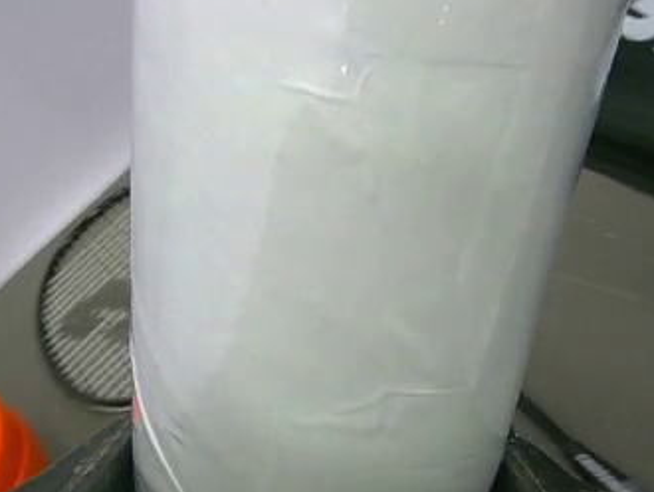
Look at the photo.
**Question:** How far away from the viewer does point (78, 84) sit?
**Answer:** 67.8 centimeters

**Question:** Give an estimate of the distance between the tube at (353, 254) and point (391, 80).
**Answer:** 1.8 centimeters

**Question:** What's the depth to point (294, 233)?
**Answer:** 8.1 centimeters

